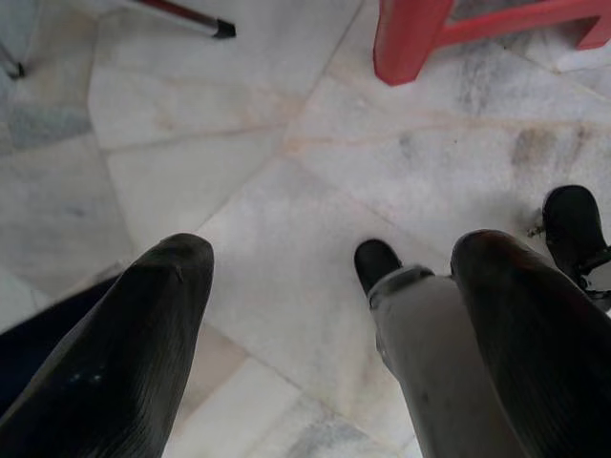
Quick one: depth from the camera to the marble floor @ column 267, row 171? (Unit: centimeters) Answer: 63 cm
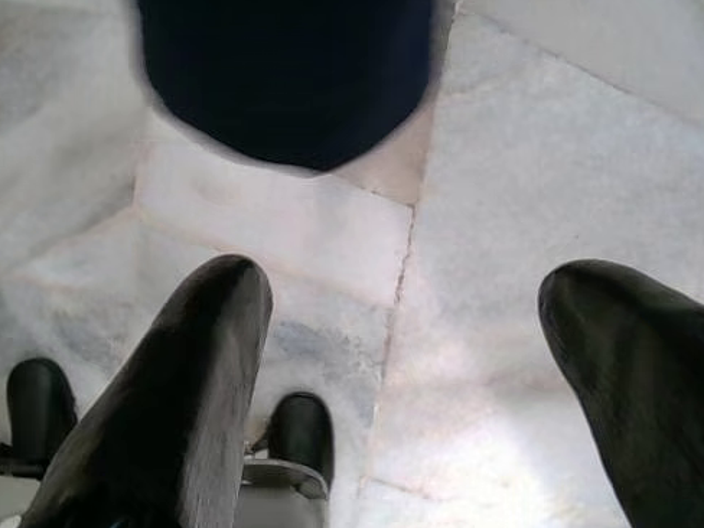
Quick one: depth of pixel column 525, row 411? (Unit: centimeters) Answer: 63 cm
